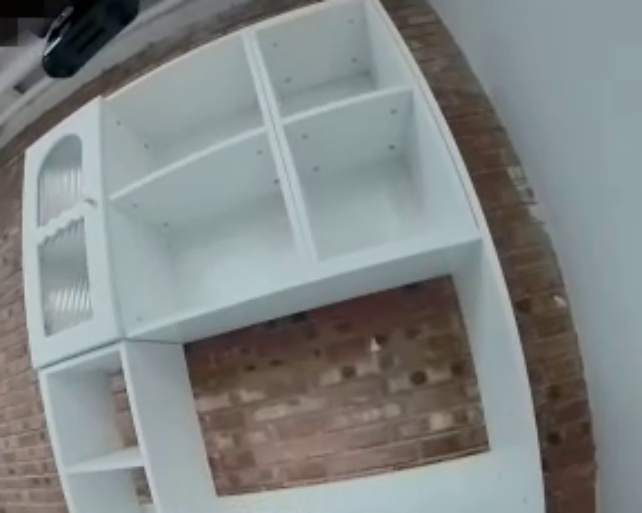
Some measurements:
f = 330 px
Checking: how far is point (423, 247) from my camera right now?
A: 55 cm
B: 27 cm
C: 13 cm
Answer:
A: 55 cm
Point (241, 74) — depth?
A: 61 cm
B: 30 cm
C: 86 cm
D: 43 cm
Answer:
C: 86 cm
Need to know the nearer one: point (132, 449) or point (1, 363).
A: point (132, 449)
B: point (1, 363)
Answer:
A: point (132, 449)
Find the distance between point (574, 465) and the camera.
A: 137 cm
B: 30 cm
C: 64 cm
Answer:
C: 64 cm
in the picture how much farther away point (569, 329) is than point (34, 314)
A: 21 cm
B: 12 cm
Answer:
B: 12 cm
